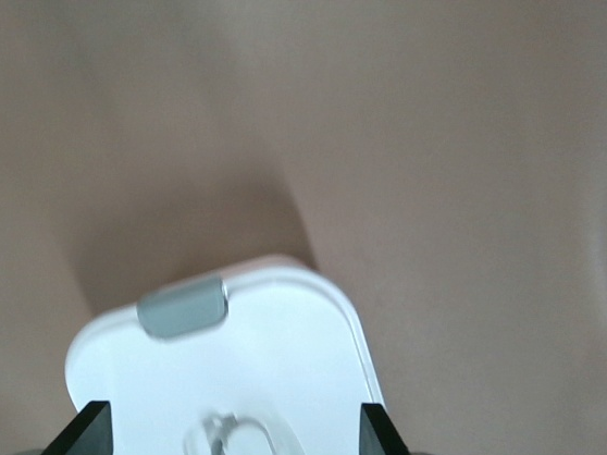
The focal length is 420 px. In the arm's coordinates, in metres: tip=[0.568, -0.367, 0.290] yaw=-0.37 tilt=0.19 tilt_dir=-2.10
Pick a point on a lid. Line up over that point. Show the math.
Lid: at (235, 376)
Where the gripper would land: (253, 300)
Offset right in the picture ~ -0.016 m
Offset up in the picture ~ -0.062 m
Picture right, in the arm's axes = (cos(yaw), sin(yaw)) = (cos(-0.37), sin(-0.37)) = (0.932, -0.362)
Picture up, in the arm's axes = (-sin(yaw), cos(yaw)) = (0.362, 0.932)
Move = offset right * picture right + offset up * picture up = -0.016 * (0.932, -0.362) + (-0.062) * (0.362, 0.932) = (-0.037, -0.052) m
Target = tip + move = (0.568, -0.367) + (-0.037, -0.052) = (0.531, -0.419) m
Distance to move = sqrt((-0.037)**2 + (-0.052)**2) = 0.064 m
Lined up to begin with (within 0.02 m)? 0.064 >= 0.02, so no
